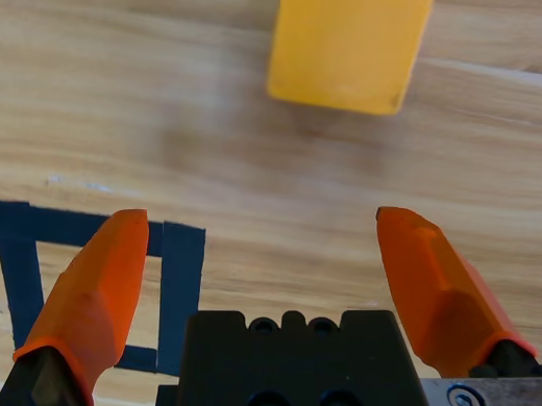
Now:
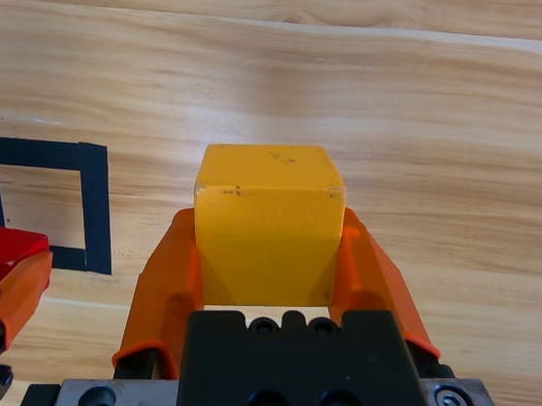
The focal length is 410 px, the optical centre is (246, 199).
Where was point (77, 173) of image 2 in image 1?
[158, 260]
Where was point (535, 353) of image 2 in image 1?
out of view
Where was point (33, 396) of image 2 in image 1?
on the gripper
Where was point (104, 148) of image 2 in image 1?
[202, 231]
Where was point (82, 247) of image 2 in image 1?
[154, 346]
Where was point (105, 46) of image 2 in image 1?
[224, 88]
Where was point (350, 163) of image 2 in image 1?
out of view
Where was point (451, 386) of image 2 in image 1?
on the gripper
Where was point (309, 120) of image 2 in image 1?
[516, 212]
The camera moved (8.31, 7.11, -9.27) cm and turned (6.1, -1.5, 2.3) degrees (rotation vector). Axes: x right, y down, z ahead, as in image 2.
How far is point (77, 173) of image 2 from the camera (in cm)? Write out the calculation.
In image 1: (158, 260)
Lens distortion: small
Corrected for the turn = (158, 260) rotated by (-6.1, 1.5, -2.3) degrees = (171, 308)
Shift in y = 308 − 173 = 135 px
Pixels from centre = 308 − 199 = 109 px
Depth = (focal length × move down − pixels from centre × move ahead) / shift = (410 × 7.11 − 109 × (-9.27)) / 135 = (2915.1 − (-1010.43)) / 135 = 3925.53 / 135 = 29.1 cm
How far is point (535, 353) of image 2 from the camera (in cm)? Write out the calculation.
In image 1: out of view, so can't triangulate
Depth by eye ≈ 32.0 cm
